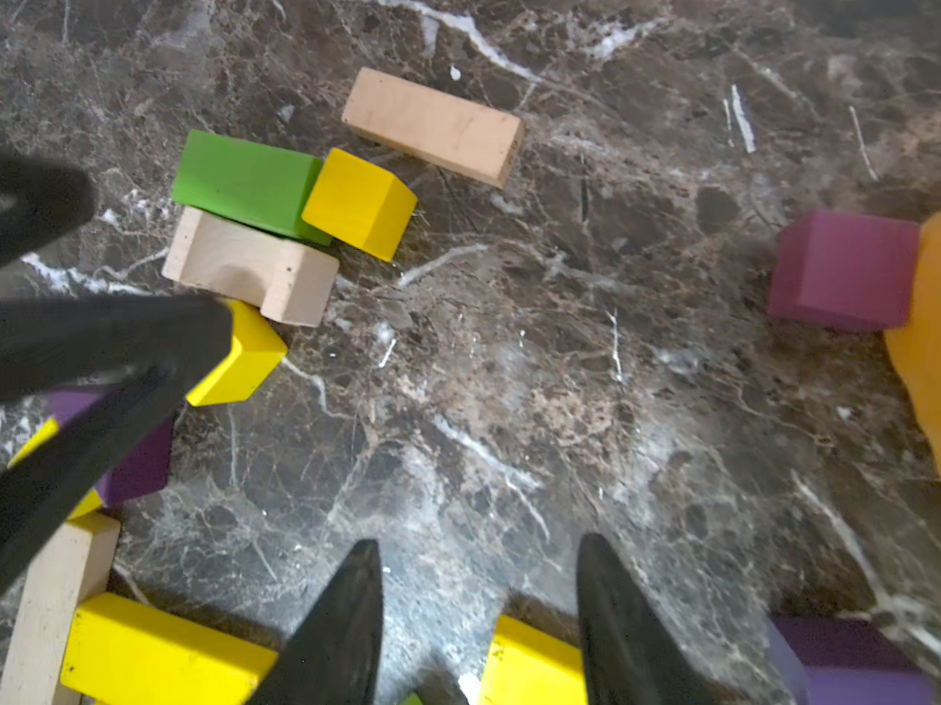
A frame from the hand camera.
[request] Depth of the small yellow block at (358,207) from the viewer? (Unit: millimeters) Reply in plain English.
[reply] The distance between the lens and the small yellow block at (358,207) is 185 millimeters.
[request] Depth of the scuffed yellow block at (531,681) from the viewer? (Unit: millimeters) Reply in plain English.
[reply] The distance between the lens and the scuffed yellow block at (531,681) is 165 millimeters.
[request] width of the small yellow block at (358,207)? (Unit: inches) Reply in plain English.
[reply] Side to side, the width of the small yellow block at (358,207) is about 1.5 inches.
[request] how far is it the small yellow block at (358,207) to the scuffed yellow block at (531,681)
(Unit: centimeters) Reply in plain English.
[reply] distance from the small yellow block at (358,207) to the scuffed yellow block at (531,681) is roughly 16.7 centimeters
